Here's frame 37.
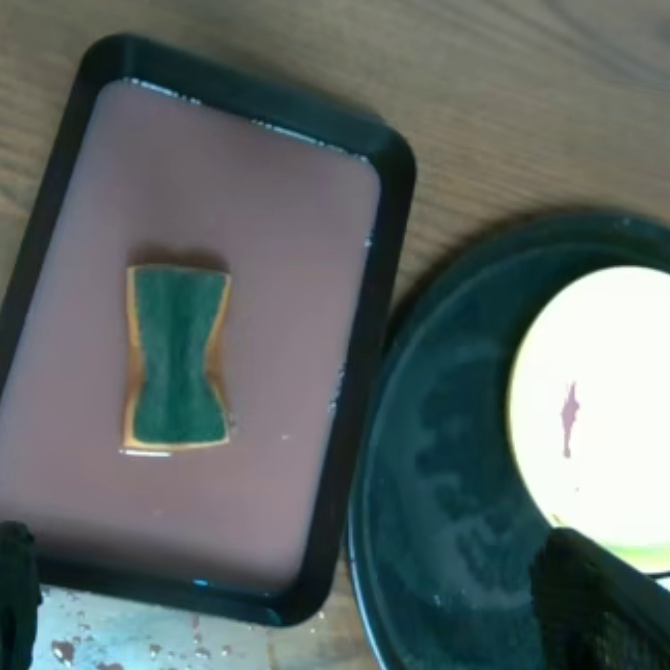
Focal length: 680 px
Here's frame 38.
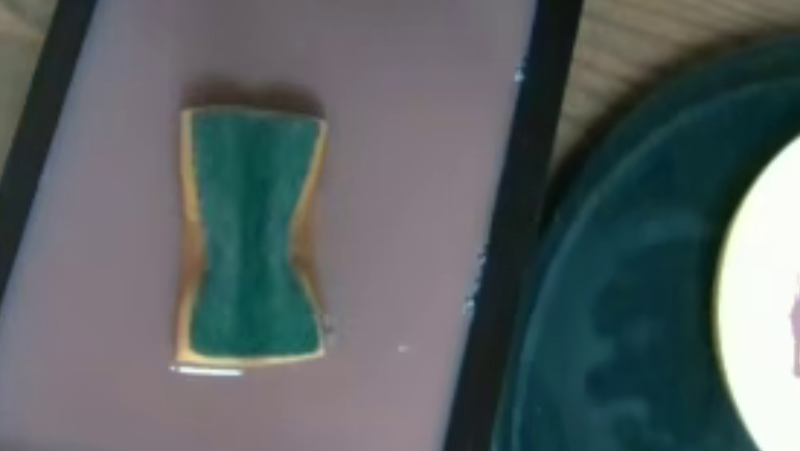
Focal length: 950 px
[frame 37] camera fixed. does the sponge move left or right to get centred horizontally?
right
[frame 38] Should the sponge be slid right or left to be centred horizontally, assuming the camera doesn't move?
right
